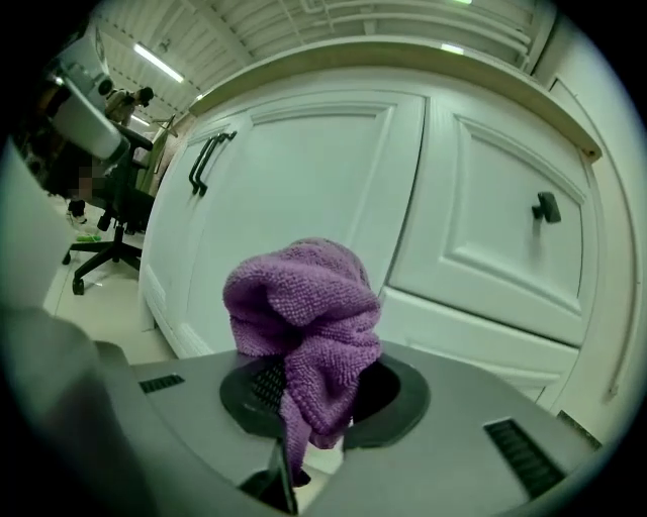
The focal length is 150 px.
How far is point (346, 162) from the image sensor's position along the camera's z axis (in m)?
0.127

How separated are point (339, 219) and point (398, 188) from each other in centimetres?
5.5

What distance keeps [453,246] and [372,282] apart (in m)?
0.066

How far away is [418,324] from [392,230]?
0.231 feet

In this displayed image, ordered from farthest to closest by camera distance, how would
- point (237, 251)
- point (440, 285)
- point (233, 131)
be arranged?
point (233, 131) > point (237, 251) > point (440, 285)

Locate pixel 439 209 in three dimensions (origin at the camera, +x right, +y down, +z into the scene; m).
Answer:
(0.085, -0.038, 0.098)

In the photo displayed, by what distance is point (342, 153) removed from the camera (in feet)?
0.425

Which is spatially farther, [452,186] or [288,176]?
[288,176]

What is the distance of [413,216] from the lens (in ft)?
0.339

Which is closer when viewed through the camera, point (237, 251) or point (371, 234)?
point (371, 234)

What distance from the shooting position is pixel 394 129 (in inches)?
4.50

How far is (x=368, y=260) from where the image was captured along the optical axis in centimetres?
11.1

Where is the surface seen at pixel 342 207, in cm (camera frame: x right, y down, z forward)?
(1.3, -4.4, 12.3)

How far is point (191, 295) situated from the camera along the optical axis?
178 millimetres

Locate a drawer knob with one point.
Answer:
[546,208]

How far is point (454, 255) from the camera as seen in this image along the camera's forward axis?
92 mm

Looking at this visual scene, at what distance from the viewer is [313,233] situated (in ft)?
0.423

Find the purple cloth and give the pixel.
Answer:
[302,304]

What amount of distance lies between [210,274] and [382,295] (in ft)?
0.650
